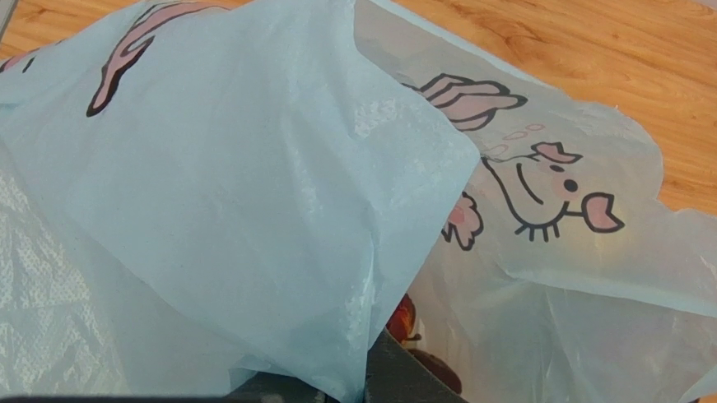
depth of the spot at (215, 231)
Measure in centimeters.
9.9
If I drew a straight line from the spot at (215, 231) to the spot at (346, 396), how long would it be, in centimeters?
3.9
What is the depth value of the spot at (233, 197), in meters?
0.098
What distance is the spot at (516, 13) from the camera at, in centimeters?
56.9
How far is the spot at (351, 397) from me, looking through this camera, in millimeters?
82
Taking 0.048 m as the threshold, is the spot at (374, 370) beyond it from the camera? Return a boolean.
True
